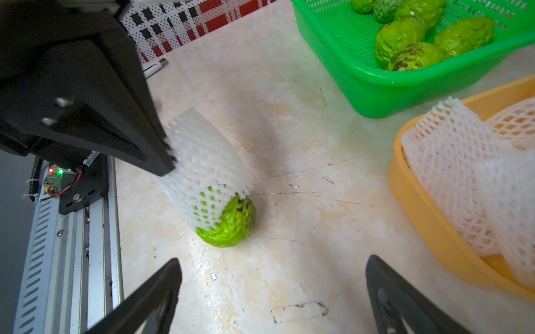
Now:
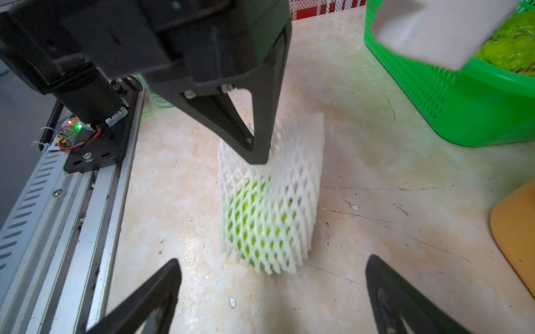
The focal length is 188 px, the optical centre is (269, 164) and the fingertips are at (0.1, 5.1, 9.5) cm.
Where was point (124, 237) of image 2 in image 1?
[125, 252]
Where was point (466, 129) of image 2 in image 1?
[371, 107]
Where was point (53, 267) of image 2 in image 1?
[75, 289]
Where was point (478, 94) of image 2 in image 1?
[365, 83]
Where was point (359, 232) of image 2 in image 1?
[299, 205]
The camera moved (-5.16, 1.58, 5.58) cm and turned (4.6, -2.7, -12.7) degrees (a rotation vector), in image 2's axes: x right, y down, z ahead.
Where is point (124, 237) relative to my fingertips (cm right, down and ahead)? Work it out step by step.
Match in image 1: (125, 252)
Lens distortion: small
With the camera's turn undone = (125, 252) rotated by (-4.6, 2.7, 12.7) degrees = (117, 234)
Parallax in x = 117 - 124 = -7 px, too small to triangulate
Depth by eye ≈ 19.8 cm
Right of the camera ≈ -15.3 cm
Down from the camera ≈ 7.2 cm
Offset = (right, down, depth) - fingertips = (-15.3, 7.2, 19.8) - (0.1, 5.1, 9.5) = (-15.4, 2.1, 10.3) cm
Would the fingertips close on that exact spot? no
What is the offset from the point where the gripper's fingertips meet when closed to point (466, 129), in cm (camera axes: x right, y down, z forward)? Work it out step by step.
Match in image 1: (371, 107)
Lens distortion: small
With the camera's turn undone = (371, 107) rotated by (-4.6, 2.7, 12.7) degrees = (390, 146)
Parallax in x = 390 - 466 = -76 px
Pixels from centre = 390 - 269 = 121 px
Depth = (focal length · move right - pixels from centre · move ahead) / parallax = (188 · (-5.16) - 121 · 5.58) / (-76) = (-970.08 - 675.18) / (-76) = -1645.26 / (-76) = 21.6 cm
Right of the camera ≈ 22.7 cm
Down from the camera ≈ -3.7 cm
Offset = (right, down, depth) - fingertips = (22.7, -3.7, 21.6) - (0.1, 5.1, 9.5) = (22.6, -8.8, 12.1) cm
Would the fingertips close on that exact spot? no
